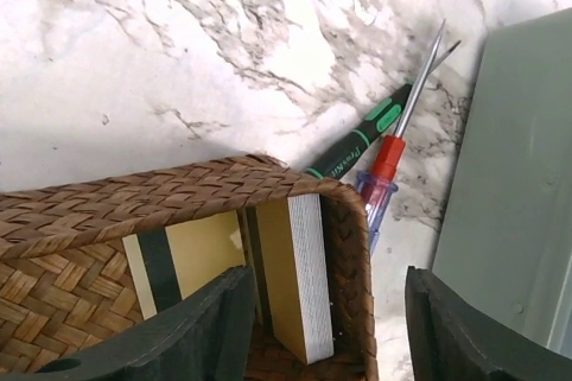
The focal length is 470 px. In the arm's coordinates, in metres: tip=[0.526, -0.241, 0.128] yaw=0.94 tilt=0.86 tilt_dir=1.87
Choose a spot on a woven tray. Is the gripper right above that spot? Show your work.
Woven tray: at (50, 283)
Going straight down, the gripper lands at: (219, 221)
Error right in the image ≈ -0.074 m
Error up in the image ≈ -0.018 m
Image right, in the arm's axes = (cos(yaw), sin(yaw)) = (cos(0.94), sin(0.94)) = (0.590, 0.808)
Image up, in the arm's axes = (-sin(yaw), cos(yaw)) = (-0.808, 0.590)
Move = error right × image right + error up × image up = -0.074 × (0.590, 0.808) + (-0.018) × (-0.808, 0.590) = (-0.029, -0.070) m
New position = tip + move = (0.526, -0.241) + (-0.029, -0.070) = (0.497, -0.311) m
Length of the move = √((-0.029)² + (-0.070)²) = 0.076 m
Lined up (within 0.02 m)? 0.076 ≥ 0.02, so no
